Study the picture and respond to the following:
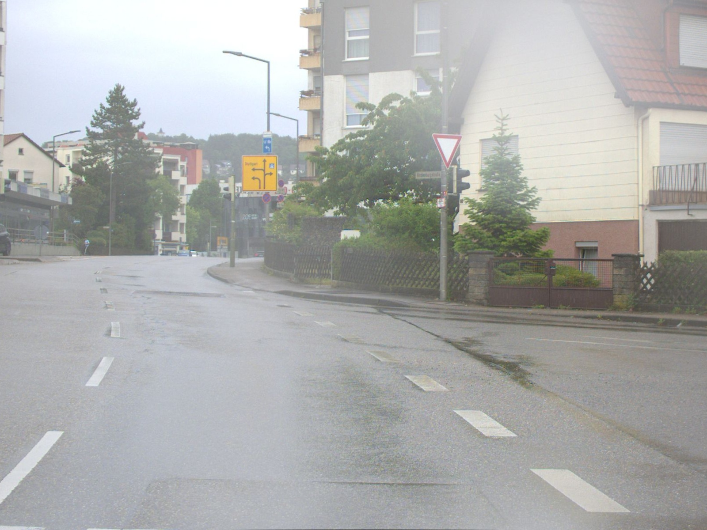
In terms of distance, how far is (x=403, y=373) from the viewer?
15928 mm

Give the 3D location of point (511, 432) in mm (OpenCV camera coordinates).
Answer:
(1214, 1281, 11635)

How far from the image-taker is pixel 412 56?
6348 cm

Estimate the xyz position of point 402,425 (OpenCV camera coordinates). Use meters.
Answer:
(0.38, 1.26, 11.94)

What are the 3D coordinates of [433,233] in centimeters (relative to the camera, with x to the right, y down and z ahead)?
(193, -75, 3659)

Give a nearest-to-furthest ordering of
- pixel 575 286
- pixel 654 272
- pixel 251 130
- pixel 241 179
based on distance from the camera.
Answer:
pixel 654 272, pixel 575 286, pixel 241 179, pixel 251 130

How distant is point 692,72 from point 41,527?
92.7 feet

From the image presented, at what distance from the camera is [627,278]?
110 ft

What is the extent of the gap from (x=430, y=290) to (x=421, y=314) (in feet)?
18.1

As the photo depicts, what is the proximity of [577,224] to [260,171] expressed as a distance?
2907 centimetres

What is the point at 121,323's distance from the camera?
72.9 ft

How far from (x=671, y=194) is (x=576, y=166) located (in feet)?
9.83

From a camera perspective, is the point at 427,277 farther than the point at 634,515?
Yes

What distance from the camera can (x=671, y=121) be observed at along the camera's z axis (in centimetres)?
3289

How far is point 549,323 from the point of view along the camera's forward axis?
2508 centimetres

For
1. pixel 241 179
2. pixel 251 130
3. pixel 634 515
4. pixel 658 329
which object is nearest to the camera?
pixel 634 515

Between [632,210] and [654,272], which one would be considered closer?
[654,272]

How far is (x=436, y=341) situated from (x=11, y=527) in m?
13.2

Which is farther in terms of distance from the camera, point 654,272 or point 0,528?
point 654,272

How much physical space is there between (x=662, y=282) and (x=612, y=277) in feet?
4.28

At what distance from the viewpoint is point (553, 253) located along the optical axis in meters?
32.2

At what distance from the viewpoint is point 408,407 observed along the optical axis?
1309 cm

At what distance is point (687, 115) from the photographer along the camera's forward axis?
1303 inches
